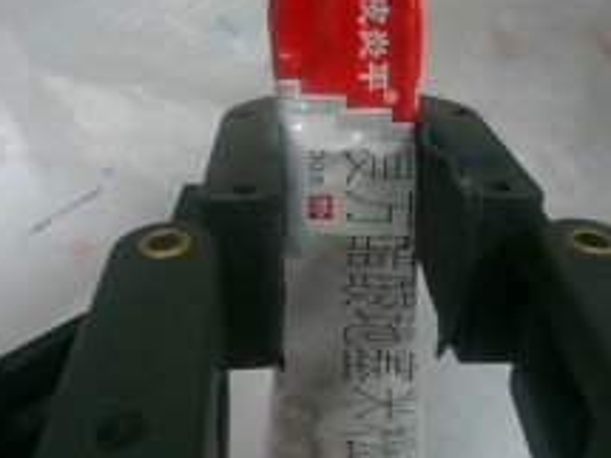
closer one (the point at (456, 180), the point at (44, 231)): The point at (456, 180)
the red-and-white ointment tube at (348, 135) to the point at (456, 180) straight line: 1.9 cm
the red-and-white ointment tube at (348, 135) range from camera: 9.4 cm
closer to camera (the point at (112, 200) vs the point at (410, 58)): The point at (410, 58)
